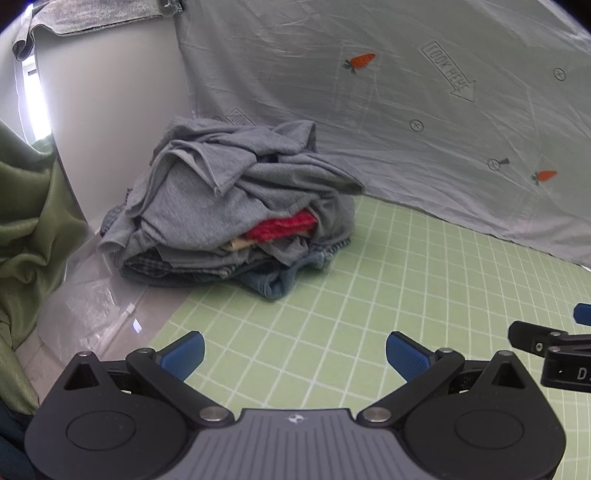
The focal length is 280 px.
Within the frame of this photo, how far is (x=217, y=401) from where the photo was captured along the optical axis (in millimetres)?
279

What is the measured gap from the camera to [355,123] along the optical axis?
0.563 m

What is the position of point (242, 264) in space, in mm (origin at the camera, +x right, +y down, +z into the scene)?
(-74, -1, 397)

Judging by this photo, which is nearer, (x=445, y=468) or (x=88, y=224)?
(x=445, y=468)

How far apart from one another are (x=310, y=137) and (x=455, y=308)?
36.3cm

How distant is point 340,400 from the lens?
28.0 centimetres

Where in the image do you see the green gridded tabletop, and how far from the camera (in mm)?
(368,295), 397 mm

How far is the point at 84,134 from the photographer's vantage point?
39.4 centimetres

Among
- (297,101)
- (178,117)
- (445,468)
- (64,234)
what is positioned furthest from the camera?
(297,101)

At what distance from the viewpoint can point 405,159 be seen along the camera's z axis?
56.6 centimetres

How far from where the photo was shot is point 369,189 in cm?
61.8

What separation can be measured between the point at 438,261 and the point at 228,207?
0.369 metres

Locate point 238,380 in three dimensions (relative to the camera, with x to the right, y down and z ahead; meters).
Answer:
(-0.065, 0.136, 0.301)

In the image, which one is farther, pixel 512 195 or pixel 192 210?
pixel 512 195

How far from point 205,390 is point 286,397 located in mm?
96

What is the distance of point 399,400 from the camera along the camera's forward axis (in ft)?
0.209

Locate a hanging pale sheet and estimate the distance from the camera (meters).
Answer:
[406, 110], 0.484 meters

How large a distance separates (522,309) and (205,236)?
52.7 centimetres

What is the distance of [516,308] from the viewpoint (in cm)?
35.5
